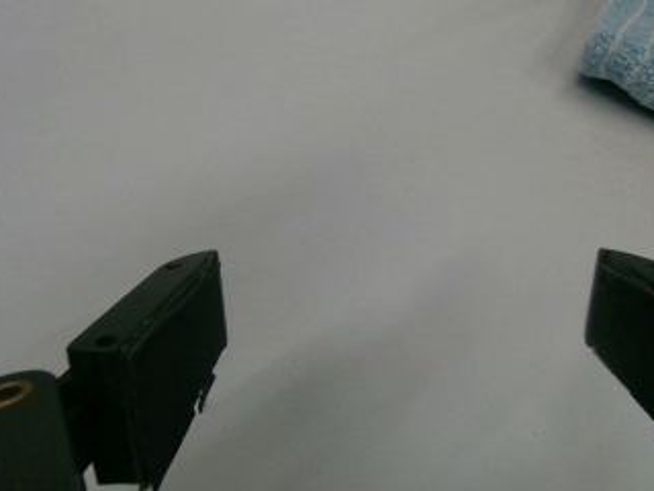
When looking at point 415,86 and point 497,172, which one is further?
point 415,86

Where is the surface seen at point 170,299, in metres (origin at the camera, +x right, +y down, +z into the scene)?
(-0.026, 0.009, 0.075)

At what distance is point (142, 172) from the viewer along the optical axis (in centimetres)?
17.3

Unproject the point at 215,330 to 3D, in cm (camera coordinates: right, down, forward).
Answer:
(-2.2, 1.7, 9.0)

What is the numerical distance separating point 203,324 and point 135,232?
86 millimetres

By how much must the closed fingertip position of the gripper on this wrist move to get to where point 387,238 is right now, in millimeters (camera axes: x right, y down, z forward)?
(3, -9, 45)

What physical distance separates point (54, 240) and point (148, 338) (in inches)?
4.34

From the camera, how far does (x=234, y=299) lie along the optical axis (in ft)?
0.465

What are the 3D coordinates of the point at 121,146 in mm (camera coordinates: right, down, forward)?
(-81, -39, 181)

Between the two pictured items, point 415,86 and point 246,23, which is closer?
point 415,86

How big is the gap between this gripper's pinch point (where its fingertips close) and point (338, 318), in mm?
35

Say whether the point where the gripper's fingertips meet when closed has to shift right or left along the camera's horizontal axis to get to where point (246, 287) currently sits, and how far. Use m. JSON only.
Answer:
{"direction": "left", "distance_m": 0.044}

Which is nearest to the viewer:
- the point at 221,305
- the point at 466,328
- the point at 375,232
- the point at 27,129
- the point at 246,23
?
the point at 221,305

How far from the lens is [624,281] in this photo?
3.17 inches

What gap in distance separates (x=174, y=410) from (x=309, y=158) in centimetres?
12.3

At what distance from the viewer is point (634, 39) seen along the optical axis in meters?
0.194

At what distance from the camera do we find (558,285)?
0.479ft

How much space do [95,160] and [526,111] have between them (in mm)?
186

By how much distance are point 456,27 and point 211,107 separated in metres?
0.143

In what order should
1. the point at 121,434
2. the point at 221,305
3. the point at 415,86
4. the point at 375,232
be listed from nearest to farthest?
1. the point at 121,434
2. the point at 221,305
3. the point at 375,232
4. the point at 415,86

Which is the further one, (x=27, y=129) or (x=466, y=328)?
(x=27, y=129)

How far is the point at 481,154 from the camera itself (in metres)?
0.182

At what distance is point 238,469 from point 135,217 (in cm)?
9.3

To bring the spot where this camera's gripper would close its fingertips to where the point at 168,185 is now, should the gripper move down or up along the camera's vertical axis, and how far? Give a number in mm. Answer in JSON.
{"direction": "up", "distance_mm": 29}

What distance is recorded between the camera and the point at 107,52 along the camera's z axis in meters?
0.217

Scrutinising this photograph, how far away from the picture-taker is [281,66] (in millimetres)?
214

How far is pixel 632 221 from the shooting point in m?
0.162
